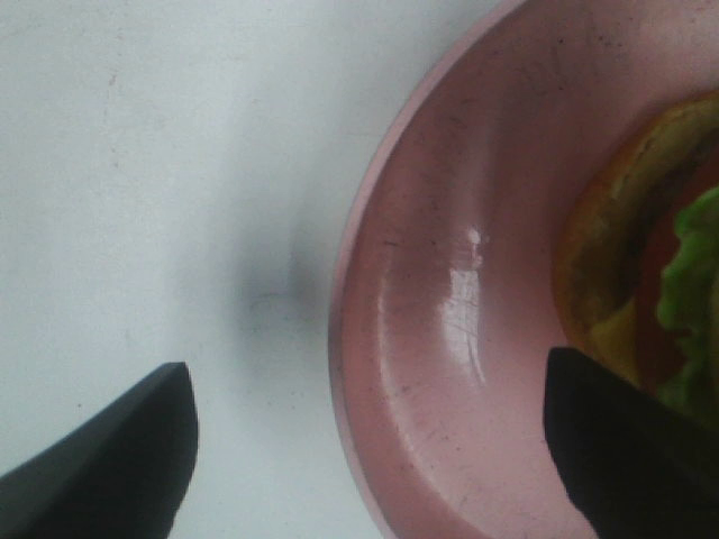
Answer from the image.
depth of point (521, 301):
16 centimetres
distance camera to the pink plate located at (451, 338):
16 centimetres
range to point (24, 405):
16 centimetres
